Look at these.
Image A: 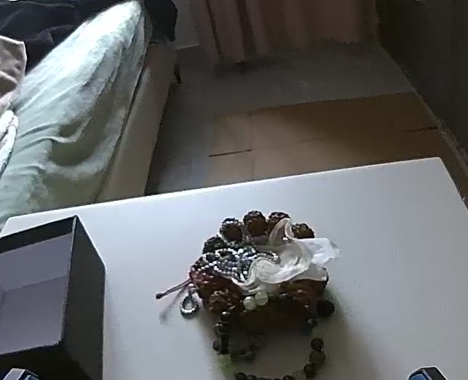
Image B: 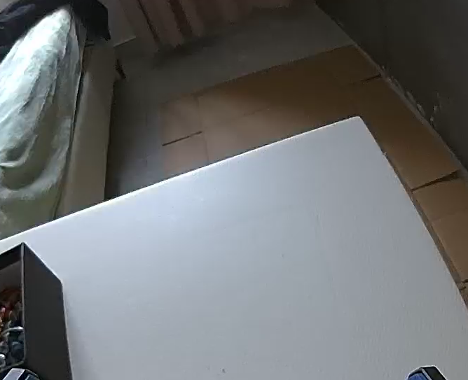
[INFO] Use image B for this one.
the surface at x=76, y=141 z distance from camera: 91.0 cm
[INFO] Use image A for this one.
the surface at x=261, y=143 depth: 124.4 cm
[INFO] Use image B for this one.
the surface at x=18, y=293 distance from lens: 31.3 cm
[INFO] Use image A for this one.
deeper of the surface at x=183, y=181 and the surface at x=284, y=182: the surface at x=183, y=181
